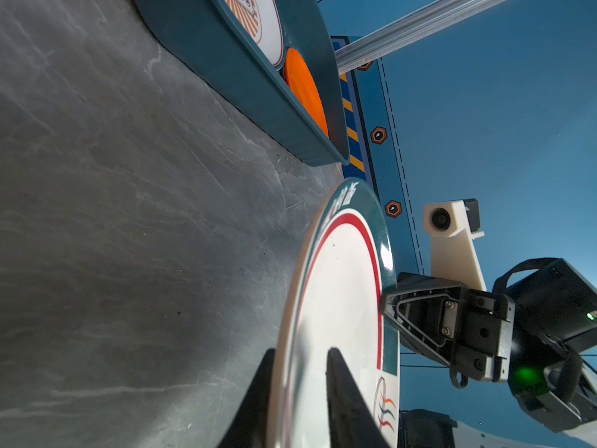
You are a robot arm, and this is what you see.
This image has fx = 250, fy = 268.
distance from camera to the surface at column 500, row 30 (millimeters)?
Roughly 572 mm from the viewpoint.

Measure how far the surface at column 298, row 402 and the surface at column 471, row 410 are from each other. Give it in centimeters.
Roughly 84.1 cm in a straight line.

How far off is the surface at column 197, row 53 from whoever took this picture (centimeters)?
Looks like 19.8 cm.

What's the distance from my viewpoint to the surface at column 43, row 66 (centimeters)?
Roughly 13.1 cm.

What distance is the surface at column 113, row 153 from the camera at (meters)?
Close to 0.155 m.

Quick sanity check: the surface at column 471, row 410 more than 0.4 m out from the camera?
Yep.

